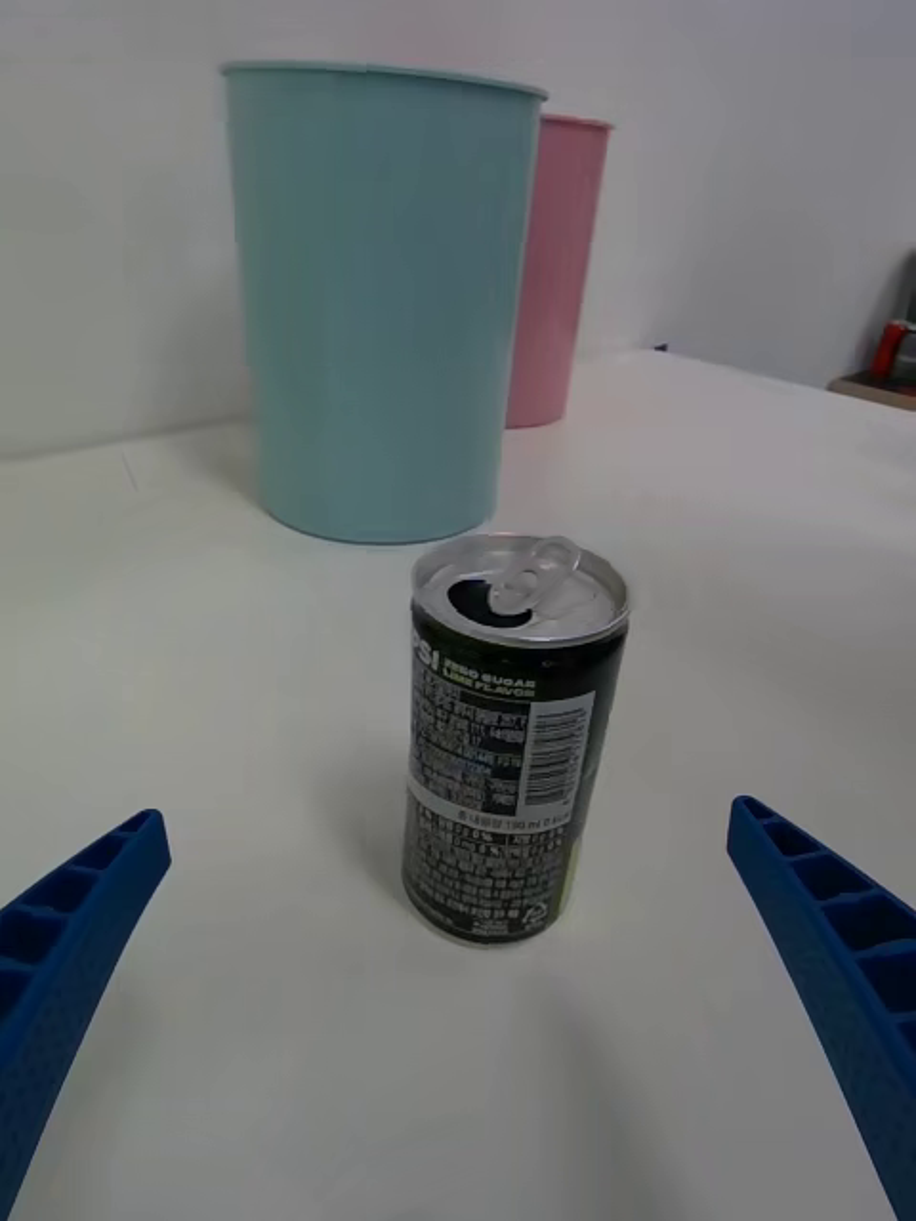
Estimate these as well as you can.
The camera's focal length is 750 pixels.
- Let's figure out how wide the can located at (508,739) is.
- 48 mm
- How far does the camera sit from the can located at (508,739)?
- 171 mm
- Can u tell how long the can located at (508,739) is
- 112 mm
